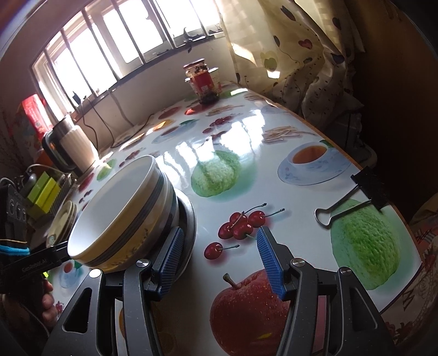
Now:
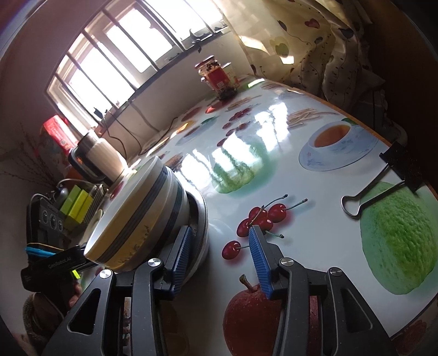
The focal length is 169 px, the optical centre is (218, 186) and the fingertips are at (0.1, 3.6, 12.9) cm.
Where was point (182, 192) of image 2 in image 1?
[175, 195]
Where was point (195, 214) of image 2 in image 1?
[183, 216]
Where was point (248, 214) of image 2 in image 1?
[229, 219]
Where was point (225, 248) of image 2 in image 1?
[207, 249]
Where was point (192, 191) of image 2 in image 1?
[179, 193]
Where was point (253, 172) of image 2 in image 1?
[233, 179]
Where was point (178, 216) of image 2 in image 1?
[173, 218]
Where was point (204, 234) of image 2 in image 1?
[194, 237]
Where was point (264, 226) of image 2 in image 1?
[244, 229]
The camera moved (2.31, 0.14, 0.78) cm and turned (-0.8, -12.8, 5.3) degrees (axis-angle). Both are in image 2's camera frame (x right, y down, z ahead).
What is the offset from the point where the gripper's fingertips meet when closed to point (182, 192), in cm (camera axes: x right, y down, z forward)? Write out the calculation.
In image 1: (175, 195)
Lens distortion: small
Corrected for the turn = (175, 195) rotated by (0.8, 12.8, -5.3) degrees = (214, 194)
Disparity in x = 214 - 182 = 32 px
Pixels from centre = 214 - 218 = -4 px
Depth = (focal length · move right - pixels from centre · move ahead) / disparity = (169 · 2.31 - (-4) · 0.78) / 32 = (390.39 - (-3.12)) / 32 = 393.51 / 32 = 12.3 cm
Right of the camera = (x - centre x) · depth / focal length = (182 - 218) · 12.3 / 169 = -2.6 cm
Down from the camera = (y - centre y) · depth / focal length = (192 - 186) · 12.3 / 169 = 0.4 cm
From the fingertips = (right, down, depth) - fingertips = (-2.6, 0.4, 12.3) - (0.1, 3.6, 12.9) = (-2.7, -3.2, -0.6) cm
Is that point where the fingertips would close? no
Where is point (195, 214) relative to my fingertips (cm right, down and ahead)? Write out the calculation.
In image 1: (183, 216)
Lens distortion: small
Corrected for the turn = (183, 216) rotated by (0.8, 12.8, -5.3) degrees = (224, 214)
Disparity in x = 224 - 195 = 29 px
Pixels from centre = 224 - 218 = 6 px
Depth = (focal length · move right - pixels from centre · move ahead) / disparity = (169 · 2.31 - 6 · 0.78) / 29 = (390.39 - 4.68) / 29 = 385.71 / 29 = 13.3 cm
Right of the camera = (x - centre x) · depth / focal length = (195 - 218) · 13.3 / 169 = -1.8 cm
Down from the camera = (y - centre y) · depth / focal length = (214 - 186) · 13.3 / 169 = 2.2 cm
From the fingertips = (right, down, depth) - fingertips = (-1.8, 2.2, 13.3) - (0.1, 3.6, 12.9) = (-1.9, -1.4, 0.4) cm
Is that point where the fingertips would close? maybe
